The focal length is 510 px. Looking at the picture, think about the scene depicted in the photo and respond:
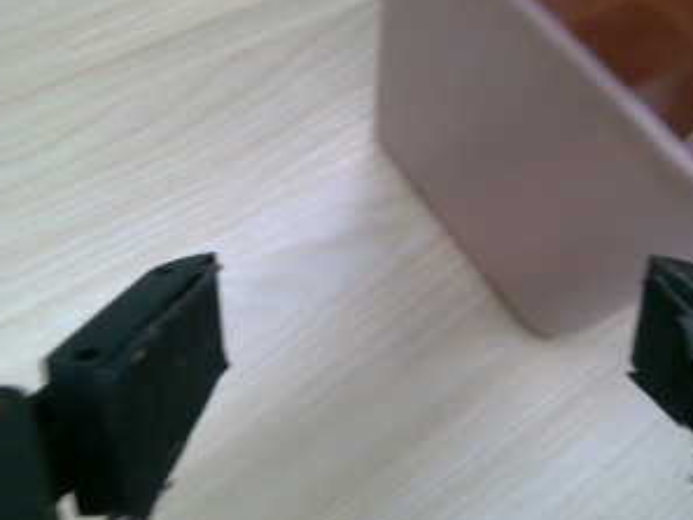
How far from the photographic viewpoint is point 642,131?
10.8cm

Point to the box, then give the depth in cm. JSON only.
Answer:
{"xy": [542, 185], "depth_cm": 15.5}

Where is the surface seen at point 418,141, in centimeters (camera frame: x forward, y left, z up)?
(21.7, -3.2, 5.2)

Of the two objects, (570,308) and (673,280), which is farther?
(570,308)

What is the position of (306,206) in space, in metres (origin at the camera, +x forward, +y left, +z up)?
(0.244, 0.019, 0.026)

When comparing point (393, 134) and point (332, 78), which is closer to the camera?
point (393, 134)

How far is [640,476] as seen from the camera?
0.641 ft

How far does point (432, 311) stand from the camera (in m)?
0.223

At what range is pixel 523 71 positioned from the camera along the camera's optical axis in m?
0.136

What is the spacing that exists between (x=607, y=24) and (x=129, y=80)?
0.276 meters

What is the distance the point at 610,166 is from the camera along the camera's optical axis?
0.408 ft

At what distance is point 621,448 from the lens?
0.655ft

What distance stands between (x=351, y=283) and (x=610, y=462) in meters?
0.130

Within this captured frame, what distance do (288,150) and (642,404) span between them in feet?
0.657

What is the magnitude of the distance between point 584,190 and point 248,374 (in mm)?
147

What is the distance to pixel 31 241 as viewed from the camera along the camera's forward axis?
0.777 ft

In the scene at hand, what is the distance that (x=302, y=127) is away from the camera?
0.262 meters

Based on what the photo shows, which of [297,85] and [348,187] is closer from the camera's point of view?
[348,187]
